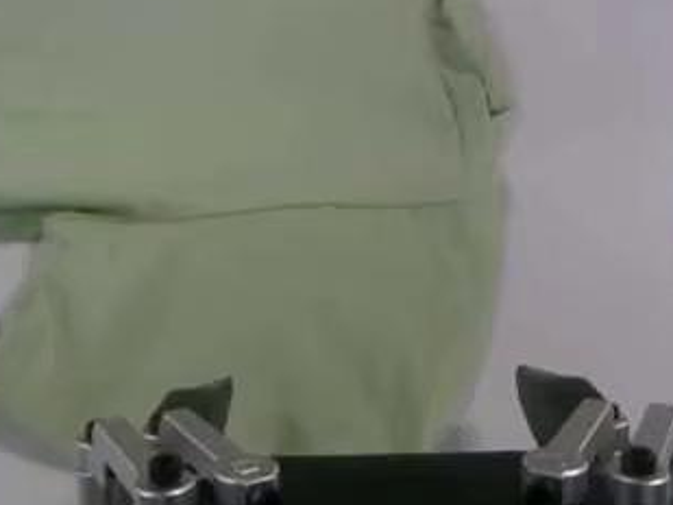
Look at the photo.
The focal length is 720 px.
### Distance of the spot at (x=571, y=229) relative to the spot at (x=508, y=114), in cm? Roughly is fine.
Straight line: 11 centimetres.

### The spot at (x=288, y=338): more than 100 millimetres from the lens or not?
yes

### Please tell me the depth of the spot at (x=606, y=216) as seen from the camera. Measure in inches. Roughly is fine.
I'd say 14 inches.

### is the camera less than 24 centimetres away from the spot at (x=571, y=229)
no

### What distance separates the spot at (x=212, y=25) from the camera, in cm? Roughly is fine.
49 centimetres from the camera.

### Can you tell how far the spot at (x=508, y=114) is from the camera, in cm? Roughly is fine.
Somewhere near 42 centimetres.

